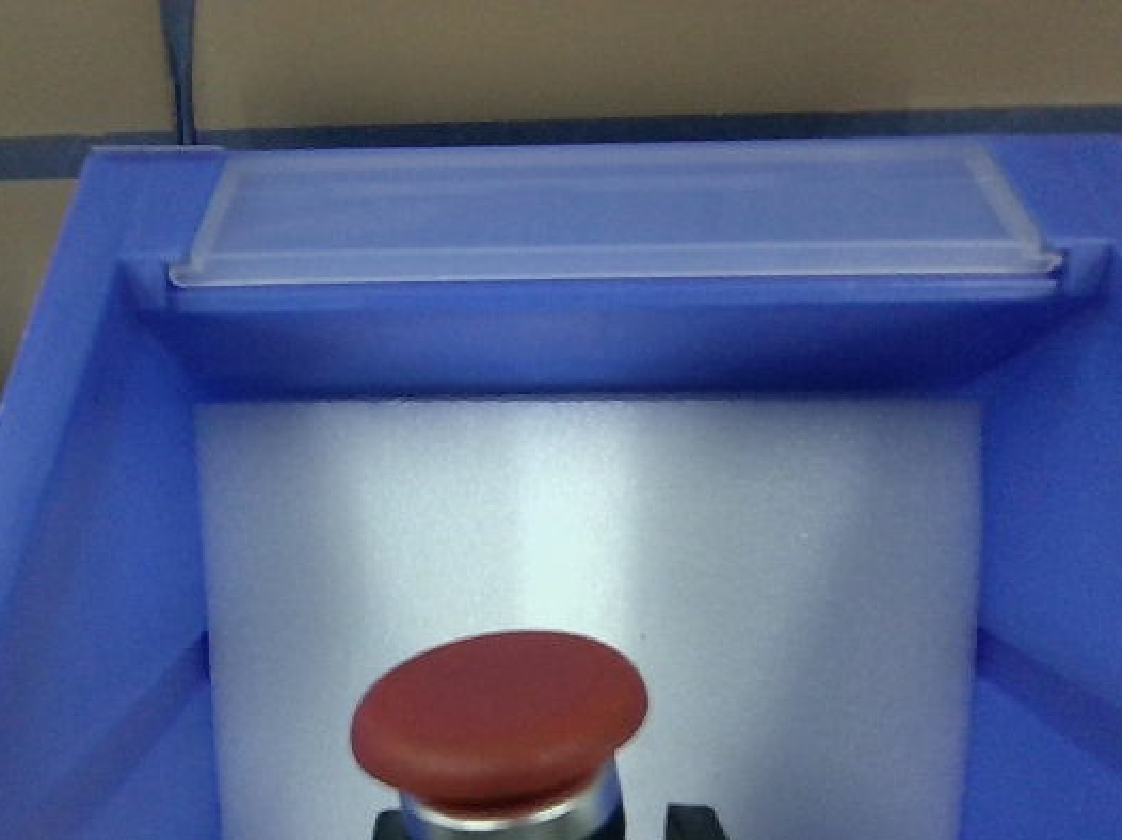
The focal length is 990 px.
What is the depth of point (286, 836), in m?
0.236
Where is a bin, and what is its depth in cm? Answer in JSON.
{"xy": [33, 821], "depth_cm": 14.5}
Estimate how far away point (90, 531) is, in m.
0.165
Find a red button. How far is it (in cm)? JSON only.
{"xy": [498, 723], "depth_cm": 12.9}
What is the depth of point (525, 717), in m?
0.130
